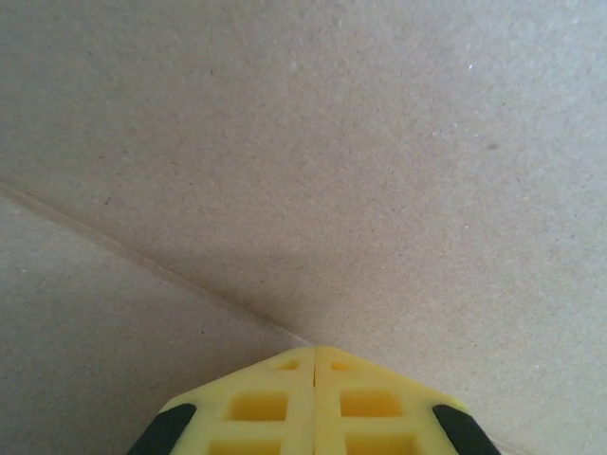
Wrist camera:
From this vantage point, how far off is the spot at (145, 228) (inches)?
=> approximately 3.4 inches
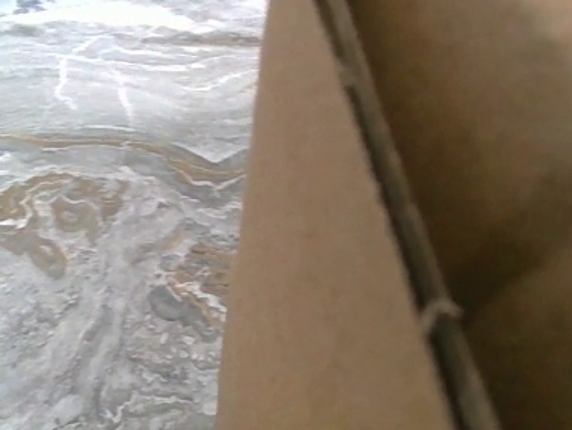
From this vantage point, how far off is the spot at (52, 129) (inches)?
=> approximately 9.8 inches
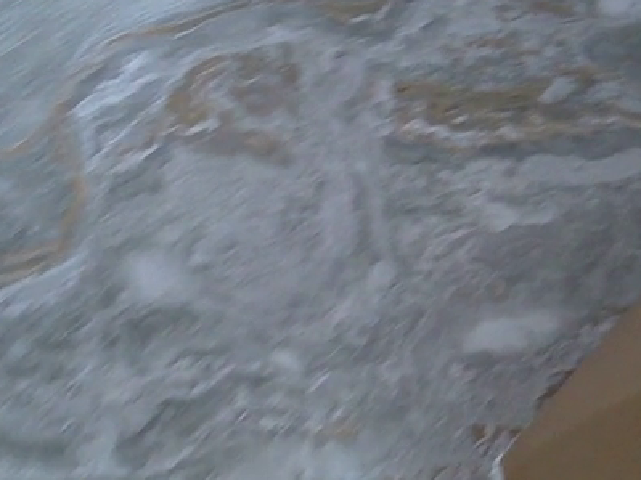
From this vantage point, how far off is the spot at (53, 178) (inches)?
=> approximately 8.0 inches
